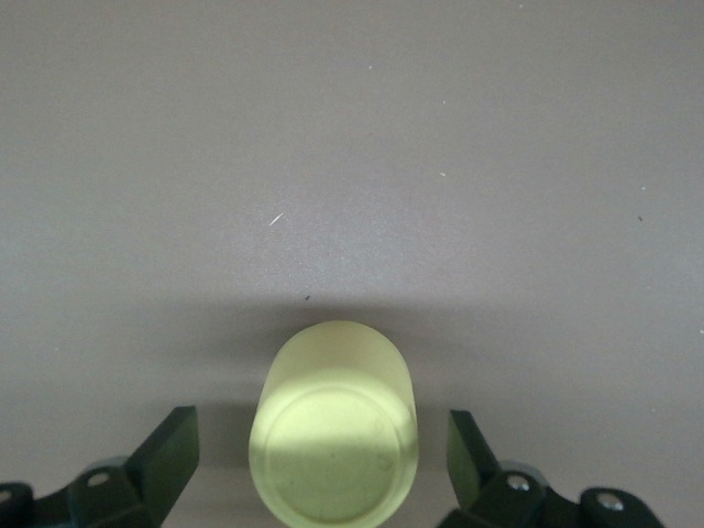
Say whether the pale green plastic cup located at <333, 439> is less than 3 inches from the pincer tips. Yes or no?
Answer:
yes
